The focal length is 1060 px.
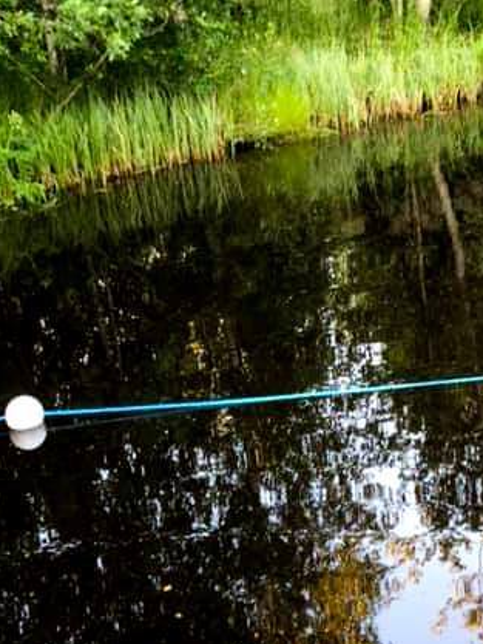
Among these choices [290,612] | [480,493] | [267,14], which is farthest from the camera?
[267,14]

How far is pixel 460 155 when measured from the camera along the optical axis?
505 inches

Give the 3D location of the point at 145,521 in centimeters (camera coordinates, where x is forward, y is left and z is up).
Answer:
(495, 45, -94)

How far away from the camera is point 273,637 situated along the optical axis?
12.8 ft

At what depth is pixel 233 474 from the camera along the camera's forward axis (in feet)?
17.4

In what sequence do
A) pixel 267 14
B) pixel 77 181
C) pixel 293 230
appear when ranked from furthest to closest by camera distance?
pixel 267 14
pixel 77 181
pixel 293 230

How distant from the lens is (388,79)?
14.9 m

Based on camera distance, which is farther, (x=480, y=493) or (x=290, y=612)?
(x=480, y=493)

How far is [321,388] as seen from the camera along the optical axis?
6347mm

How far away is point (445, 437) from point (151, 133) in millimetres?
8846

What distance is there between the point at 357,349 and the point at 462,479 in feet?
6.80

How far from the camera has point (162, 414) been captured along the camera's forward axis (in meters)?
6.25

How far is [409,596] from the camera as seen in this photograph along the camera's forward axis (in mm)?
4061

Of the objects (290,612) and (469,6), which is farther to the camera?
(469,6)

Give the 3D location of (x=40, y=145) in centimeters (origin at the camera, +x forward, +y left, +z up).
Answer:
(1276, 235, 204)

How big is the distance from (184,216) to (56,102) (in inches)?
123

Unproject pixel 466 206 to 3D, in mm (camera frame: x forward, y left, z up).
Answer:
(10434, -2212, 1122)

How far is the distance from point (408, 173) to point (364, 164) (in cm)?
87

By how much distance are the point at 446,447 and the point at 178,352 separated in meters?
2.54

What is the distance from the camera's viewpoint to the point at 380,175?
1228 cm

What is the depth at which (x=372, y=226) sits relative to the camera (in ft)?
33.3

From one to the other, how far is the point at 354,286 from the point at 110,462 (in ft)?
10.9
